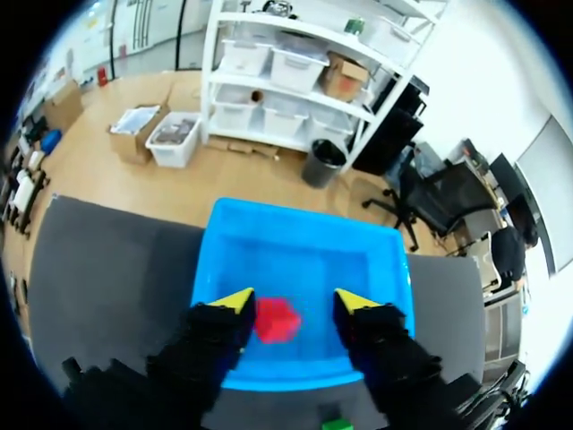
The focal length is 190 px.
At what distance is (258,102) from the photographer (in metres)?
0.936

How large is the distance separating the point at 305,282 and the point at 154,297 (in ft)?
0.621

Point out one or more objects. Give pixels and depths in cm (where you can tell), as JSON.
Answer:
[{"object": "red cube", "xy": [275, 321]}, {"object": "box floor", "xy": [309, 285], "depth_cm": 22.6}]

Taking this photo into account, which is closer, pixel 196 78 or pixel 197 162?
pixel 197 162

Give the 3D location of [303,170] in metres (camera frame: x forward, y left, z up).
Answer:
(1.270, -0.063, 0.334)

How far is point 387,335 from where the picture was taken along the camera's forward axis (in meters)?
0.073

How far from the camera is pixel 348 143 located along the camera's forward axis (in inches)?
53.98

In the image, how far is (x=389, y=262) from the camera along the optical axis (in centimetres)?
22.3

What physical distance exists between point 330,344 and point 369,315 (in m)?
0.146

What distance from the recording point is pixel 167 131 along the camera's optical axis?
1011mm

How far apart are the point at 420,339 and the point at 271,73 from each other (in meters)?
1.178

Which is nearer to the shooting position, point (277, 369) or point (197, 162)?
point (277, 369)

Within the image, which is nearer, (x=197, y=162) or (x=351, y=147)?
(x=197, y=162)

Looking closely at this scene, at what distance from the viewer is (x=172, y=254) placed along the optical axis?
0.194 m

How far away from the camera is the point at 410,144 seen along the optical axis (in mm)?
1390

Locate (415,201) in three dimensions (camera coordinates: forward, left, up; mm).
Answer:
(945, -712, 107)

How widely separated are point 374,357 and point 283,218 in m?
0.150

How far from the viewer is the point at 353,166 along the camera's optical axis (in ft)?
5.140
